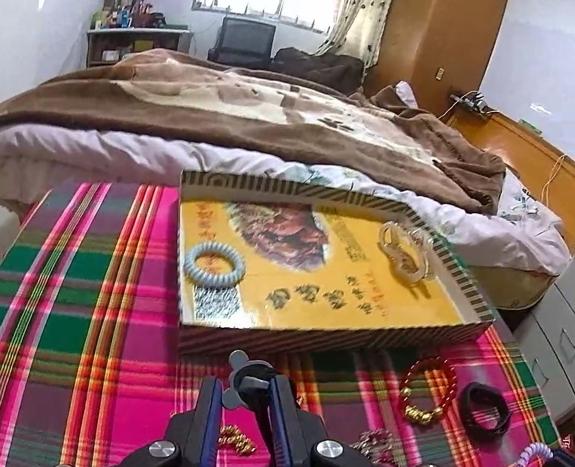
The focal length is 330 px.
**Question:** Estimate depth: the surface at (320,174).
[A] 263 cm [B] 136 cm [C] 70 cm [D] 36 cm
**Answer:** [C] 70 cm

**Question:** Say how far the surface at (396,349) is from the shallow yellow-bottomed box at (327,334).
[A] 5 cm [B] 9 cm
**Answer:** [B] 9 cm

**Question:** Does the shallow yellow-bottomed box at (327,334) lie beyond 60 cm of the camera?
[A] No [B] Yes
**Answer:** [A] No

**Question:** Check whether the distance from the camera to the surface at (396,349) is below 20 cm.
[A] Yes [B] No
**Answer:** [B] No

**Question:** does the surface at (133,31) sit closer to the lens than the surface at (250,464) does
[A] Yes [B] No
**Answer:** [B] No

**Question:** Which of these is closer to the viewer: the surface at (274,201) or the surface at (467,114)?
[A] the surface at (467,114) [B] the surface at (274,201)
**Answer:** [B] the surface at (274,201)

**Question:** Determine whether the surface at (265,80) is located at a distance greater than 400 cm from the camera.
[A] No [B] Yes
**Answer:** [A] No

